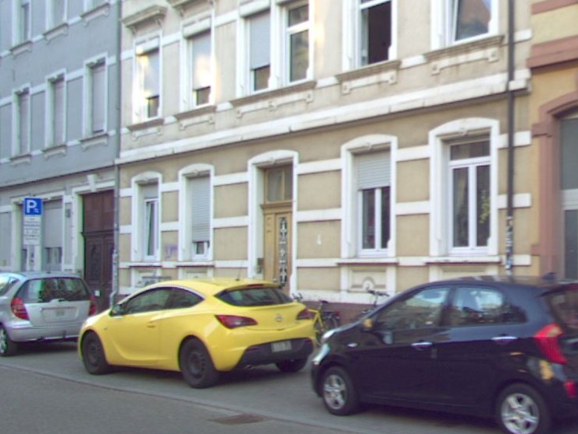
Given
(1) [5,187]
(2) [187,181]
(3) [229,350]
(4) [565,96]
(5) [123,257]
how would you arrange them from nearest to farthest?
(3) [229,350] < (4) [565,96] < (2) [187,181] < (5) [123,257] < (1) [5,187]

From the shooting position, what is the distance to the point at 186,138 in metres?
20.0

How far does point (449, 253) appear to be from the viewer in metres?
13.4

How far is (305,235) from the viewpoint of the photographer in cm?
1620

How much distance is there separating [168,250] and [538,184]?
11.1m

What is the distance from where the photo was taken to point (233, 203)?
59.9 ft

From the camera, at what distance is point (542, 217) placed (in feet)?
37.9

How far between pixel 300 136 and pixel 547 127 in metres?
6.15

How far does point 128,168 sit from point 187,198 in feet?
9.36

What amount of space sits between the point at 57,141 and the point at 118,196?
4795mm

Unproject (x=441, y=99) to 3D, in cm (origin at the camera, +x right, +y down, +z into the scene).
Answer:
(261, -197, 1316)

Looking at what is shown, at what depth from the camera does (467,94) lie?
12687mm

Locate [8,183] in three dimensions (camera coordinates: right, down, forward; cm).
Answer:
(-906, -104, 2838)

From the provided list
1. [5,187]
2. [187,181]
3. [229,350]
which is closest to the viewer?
[229,350]

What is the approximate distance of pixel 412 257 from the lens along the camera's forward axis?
13713 mm

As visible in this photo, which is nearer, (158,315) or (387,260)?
(158,315)

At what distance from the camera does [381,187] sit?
1495cm

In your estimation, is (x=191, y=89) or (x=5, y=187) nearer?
(x=191, y=89)

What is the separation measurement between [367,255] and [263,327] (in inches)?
187

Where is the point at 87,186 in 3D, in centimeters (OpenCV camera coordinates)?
(-559, -83, 2392)

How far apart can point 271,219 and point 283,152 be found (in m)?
1.57

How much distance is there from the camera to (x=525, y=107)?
11965mm

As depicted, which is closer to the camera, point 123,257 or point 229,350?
point 229,350
